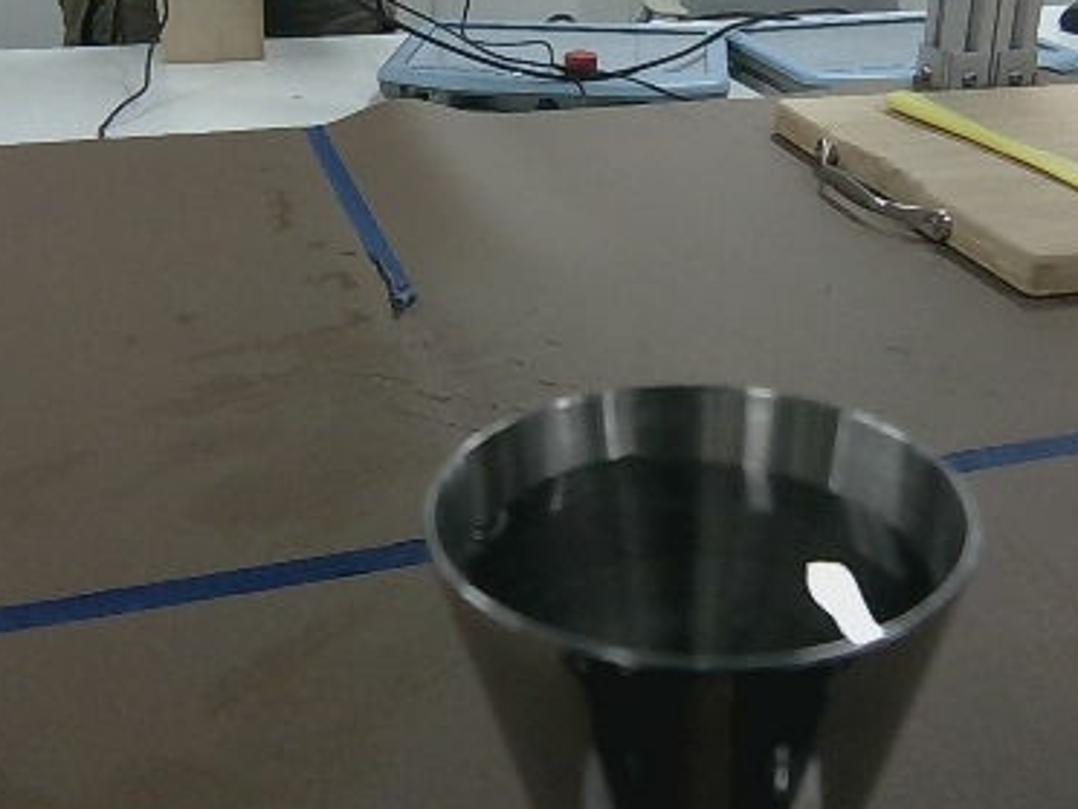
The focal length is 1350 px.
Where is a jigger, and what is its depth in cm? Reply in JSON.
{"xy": [665, 752], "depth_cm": 15.5}
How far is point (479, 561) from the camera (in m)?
0.19
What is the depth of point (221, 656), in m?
0.31
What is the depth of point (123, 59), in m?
1.27
